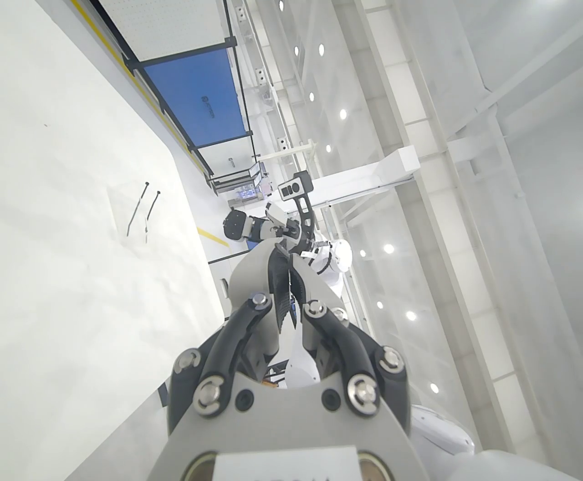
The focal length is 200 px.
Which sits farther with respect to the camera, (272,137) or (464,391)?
(272,137)

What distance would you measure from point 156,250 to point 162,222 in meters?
0.083

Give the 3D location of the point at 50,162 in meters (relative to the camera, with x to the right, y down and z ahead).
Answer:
(-0.269, -0.092, 0.233)

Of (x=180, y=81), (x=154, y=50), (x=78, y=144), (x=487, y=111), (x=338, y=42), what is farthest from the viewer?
(x=338, y=42)

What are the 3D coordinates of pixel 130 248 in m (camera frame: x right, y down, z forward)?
(-0.248, 0.009, 0.325)

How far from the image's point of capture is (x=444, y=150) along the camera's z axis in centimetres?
277.0

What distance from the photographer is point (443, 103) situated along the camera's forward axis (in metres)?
2.675

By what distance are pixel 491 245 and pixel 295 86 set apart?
4603 mm

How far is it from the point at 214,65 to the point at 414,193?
2.990 metres

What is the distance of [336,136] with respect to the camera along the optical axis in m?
4.017

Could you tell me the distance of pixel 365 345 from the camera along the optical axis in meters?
0.074

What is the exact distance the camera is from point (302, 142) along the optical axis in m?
4.522

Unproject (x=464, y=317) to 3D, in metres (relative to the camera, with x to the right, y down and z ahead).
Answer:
(2.398, 0.987, 2.704)

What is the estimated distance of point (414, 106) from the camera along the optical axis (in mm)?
2849

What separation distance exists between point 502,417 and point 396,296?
1.849 meters

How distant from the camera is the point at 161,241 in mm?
421

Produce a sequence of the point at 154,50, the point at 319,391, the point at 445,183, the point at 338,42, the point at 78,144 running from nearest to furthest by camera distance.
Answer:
the point at 319,391 < the point at 78,144 < the point at 154,50 < the point at 445,183 < the point at 338,42

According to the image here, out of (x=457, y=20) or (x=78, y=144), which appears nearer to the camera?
(x=78, y=144)

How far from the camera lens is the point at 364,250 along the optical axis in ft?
14.005

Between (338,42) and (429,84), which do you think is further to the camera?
(338,42)

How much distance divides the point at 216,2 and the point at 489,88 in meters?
2.811

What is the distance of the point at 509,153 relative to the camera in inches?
85.58

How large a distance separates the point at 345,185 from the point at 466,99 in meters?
1.642
